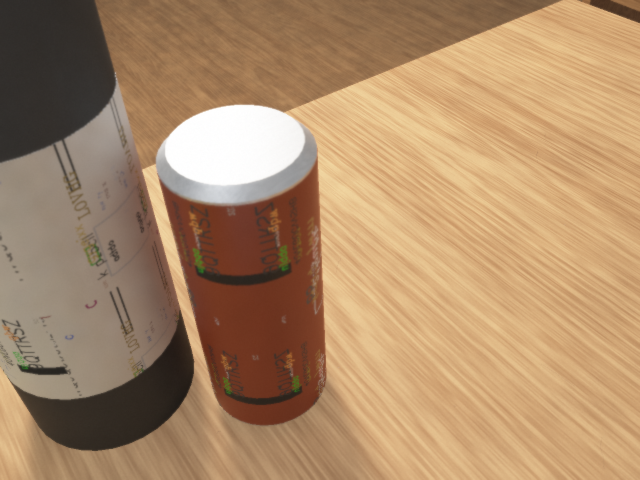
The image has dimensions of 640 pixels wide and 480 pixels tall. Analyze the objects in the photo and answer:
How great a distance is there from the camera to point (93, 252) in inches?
8.12

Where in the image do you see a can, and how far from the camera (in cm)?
(251, 256), 20.3 cm

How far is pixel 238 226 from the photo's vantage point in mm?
194

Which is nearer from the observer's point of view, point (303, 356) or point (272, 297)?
point (272, 297)

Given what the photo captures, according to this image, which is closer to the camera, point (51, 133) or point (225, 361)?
point (51, 133)

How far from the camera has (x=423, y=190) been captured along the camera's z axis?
1.299ft

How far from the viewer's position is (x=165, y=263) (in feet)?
0.836

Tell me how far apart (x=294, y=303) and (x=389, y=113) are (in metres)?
0.270

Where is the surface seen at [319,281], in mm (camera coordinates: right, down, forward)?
(0, 16, 239)

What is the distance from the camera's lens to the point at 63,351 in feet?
0.739

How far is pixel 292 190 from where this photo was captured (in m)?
0.194

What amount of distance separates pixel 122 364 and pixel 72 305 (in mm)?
40

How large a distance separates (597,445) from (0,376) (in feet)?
0.900

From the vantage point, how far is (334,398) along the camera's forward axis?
287mm

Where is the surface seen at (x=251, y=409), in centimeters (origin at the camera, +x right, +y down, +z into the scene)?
(-2.9, 7.1, 26.5)

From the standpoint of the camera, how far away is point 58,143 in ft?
0.586

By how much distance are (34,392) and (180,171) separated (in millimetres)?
117

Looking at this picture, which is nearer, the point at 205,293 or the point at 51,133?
the point at 51,133
